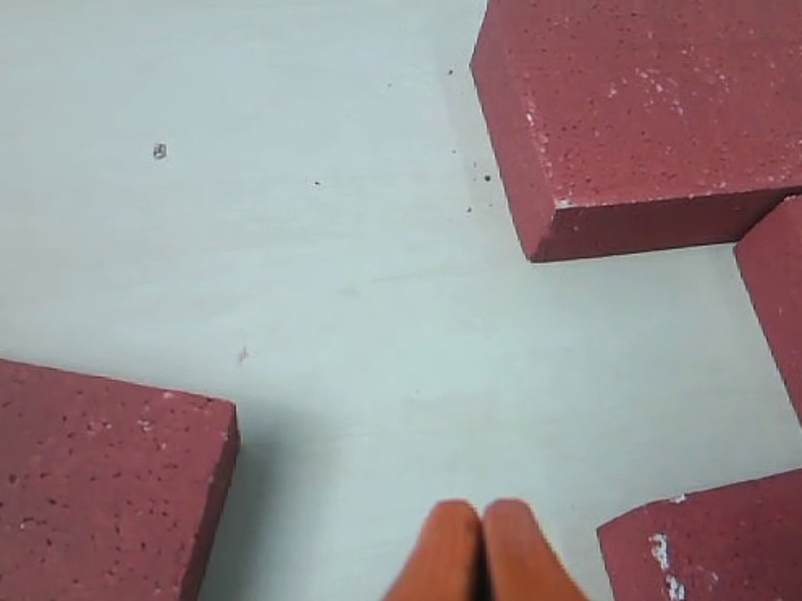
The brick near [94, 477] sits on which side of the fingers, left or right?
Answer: Pretty sure it's left.
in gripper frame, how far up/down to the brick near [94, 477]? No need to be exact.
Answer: The gripper should go 5 cm down.
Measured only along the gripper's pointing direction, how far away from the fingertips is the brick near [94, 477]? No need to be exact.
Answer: Around 12 cm to go.
